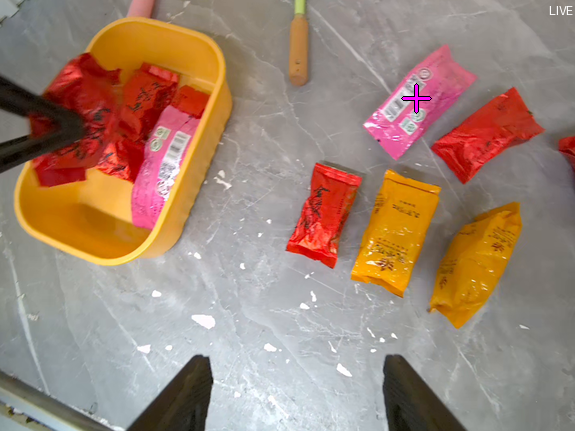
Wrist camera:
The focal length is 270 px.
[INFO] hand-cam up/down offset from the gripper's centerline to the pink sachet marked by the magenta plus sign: 0.06 m up.
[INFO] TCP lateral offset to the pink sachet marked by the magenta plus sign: 0.13 m right.
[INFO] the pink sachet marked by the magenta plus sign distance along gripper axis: 0.25 m.
